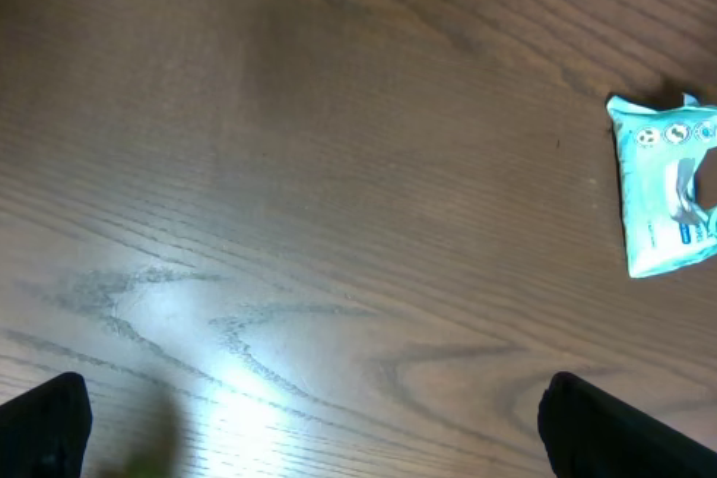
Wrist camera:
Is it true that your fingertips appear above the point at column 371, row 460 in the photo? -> Yes.
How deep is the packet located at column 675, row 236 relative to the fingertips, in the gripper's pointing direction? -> Depth-wise, along the approach, the packet located at column 675, row 236 lies in front of the fingers by 0.222 metres.
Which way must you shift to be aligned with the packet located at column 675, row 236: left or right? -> To reach the packet located at column 675, row 236, the hand has to go right.
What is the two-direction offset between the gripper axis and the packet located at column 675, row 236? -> The alignment correction needed for the packet located at column 675, row 236 in the tool frame is 0.252 metres to the right and 0.075 metres down.
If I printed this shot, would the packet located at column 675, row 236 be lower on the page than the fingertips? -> No.
